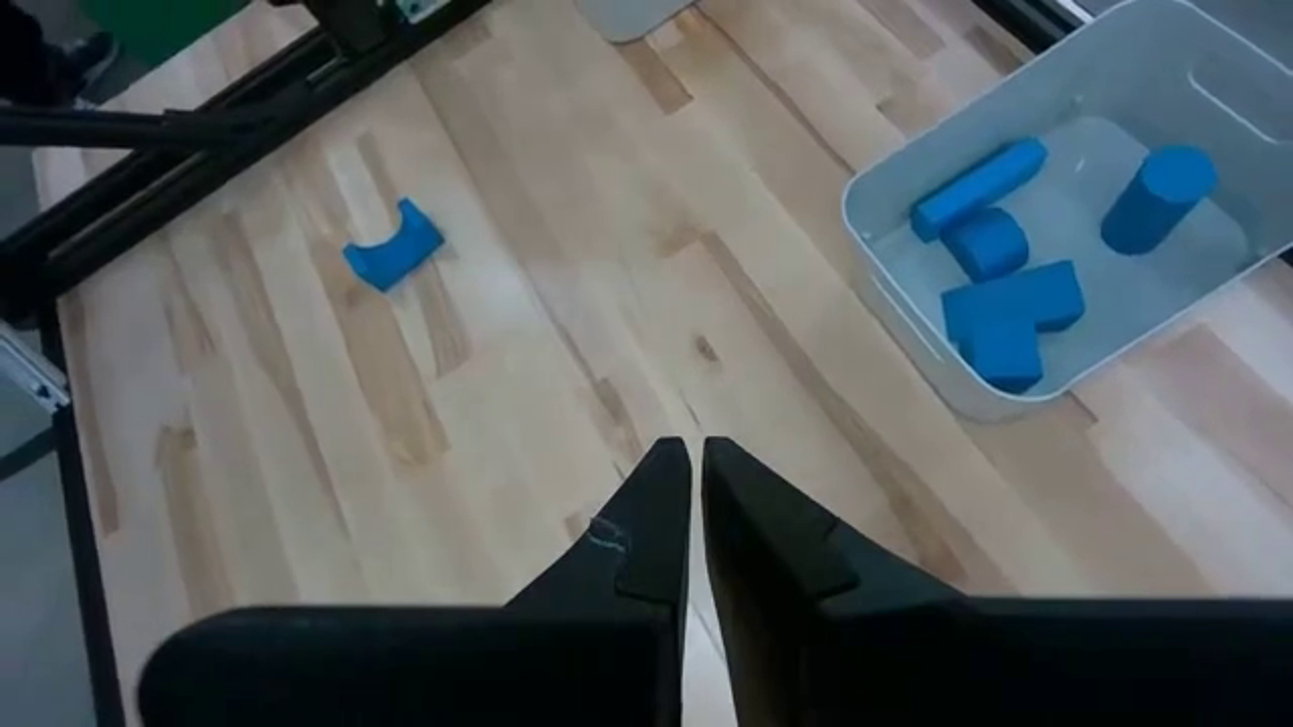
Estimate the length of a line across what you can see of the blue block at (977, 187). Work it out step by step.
Real size ≈ 8.0 cm
Edges: (914, 227), (1043, 147)
Size in pixels = √((1043 − 914)² + (227 − 147)²) = 152 px
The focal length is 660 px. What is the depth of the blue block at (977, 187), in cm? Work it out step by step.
Depth = focal length × real size / size in pixels = 660 × 8.0 / 152 = 34.7 cm
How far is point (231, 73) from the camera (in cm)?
60.2
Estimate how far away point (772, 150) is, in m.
0.44
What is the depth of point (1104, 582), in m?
0.32
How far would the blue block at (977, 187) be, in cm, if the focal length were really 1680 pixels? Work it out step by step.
Depth = focal length × real size / size in pixels = 1680 × 8.0 / 152 = 88.4 cm
